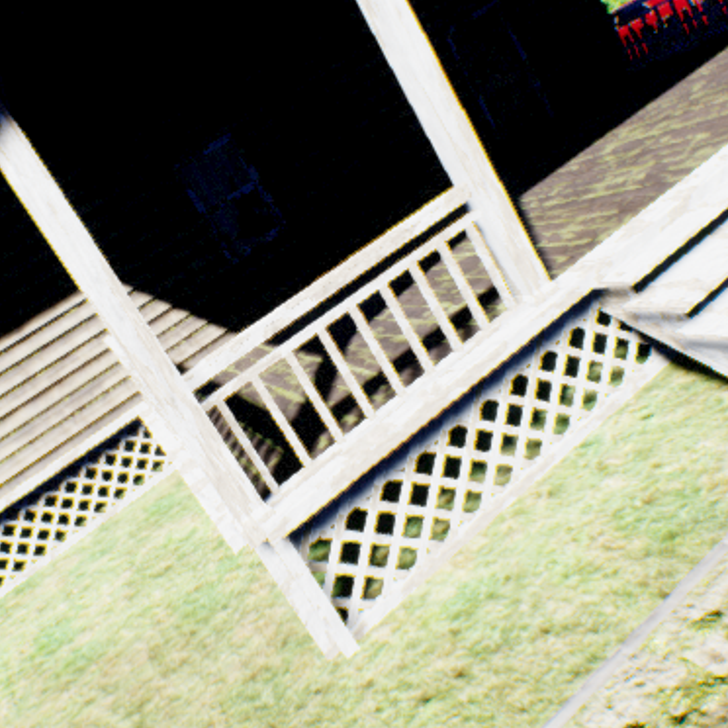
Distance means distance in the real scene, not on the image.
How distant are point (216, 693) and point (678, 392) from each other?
387 centimetres

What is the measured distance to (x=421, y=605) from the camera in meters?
4.28

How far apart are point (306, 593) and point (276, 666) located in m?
0.78

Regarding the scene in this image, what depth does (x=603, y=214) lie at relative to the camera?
581 centimetres

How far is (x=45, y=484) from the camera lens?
7795 mm

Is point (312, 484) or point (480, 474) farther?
point (480, 474)

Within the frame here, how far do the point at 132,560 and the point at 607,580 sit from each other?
4971 millimetres

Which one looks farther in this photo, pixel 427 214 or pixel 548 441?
pixel 548 441

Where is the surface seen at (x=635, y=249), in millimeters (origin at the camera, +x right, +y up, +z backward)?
(1888, 853, -4810)

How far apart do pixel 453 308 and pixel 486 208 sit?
1405mm

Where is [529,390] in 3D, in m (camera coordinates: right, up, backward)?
(1.12, -0.16, -4.74)

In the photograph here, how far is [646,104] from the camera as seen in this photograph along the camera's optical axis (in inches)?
342

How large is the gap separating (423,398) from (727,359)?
192cm

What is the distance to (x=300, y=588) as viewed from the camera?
13.3 ft

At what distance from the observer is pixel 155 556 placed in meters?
6.61

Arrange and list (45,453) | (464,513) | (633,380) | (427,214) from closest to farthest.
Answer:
(427,214) → (464,513) → (633,380) → (45,453)

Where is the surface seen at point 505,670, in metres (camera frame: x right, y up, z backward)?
(0.69, -1.57, -3.62)

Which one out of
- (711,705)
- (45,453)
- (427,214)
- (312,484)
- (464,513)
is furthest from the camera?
(45,453)

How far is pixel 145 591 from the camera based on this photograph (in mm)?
6068

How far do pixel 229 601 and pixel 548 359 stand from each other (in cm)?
360

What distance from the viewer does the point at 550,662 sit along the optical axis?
354 centimetres

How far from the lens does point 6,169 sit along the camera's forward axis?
116 inches

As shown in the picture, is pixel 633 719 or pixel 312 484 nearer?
pixel 633 719
